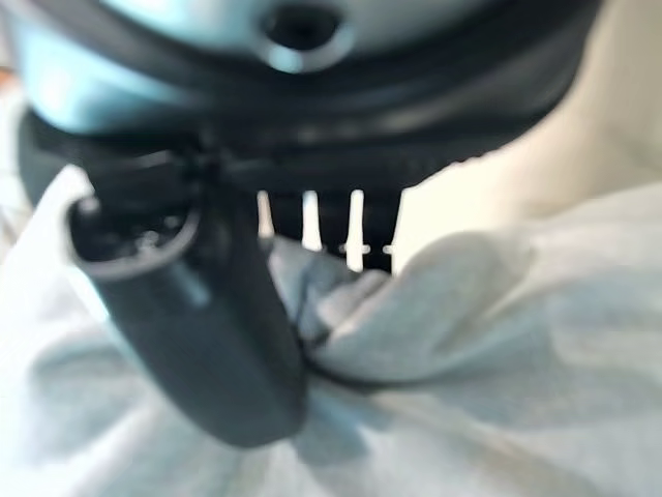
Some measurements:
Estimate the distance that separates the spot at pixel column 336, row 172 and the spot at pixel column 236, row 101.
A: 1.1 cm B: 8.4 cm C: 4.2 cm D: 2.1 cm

D

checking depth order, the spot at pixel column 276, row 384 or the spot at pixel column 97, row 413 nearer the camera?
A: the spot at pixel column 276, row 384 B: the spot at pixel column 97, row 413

A

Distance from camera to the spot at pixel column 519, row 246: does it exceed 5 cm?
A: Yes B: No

A

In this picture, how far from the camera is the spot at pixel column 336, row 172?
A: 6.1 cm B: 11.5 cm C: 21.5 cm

A

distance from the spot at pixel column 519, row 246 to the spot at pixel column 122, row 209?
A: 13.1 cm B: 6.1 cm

A

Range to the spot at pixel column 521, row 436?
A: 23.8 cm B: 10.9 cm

B

